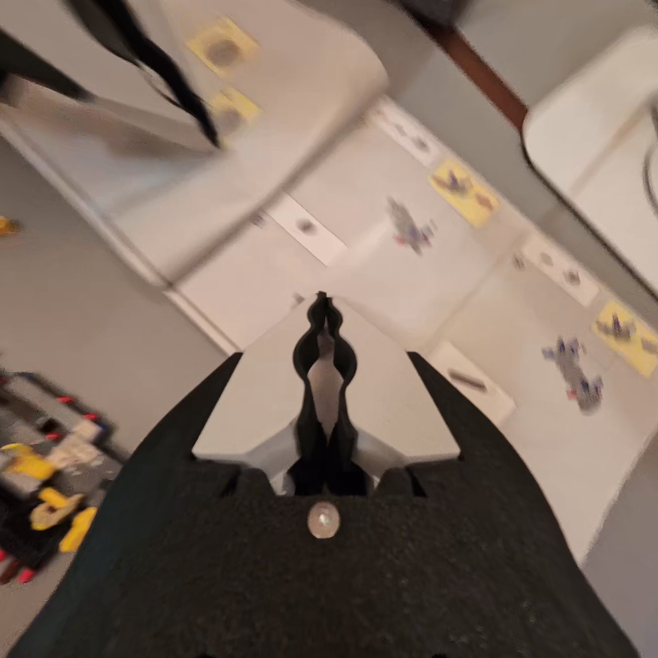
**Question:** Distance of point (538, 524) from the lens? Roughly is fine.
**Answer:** 5 centimeters.

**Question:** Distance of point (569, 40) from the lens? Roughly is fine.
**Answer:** 21 centimeters.

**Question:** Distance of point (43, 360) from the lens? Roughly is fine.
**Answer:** 15 centimeters.

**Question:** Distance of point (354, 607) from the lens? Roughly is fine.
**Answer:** 4 centimeters.

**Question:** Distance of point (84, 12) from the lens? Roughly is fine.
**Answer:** 12 centimeters.

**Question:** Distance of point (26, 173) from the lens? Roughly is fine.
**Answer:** 16 centimeters.

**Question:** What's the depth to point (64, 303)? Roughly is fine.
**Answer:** 15 centimeters.

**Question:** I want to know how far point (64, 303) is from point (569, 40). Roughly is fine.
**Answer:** 39 centimeters.

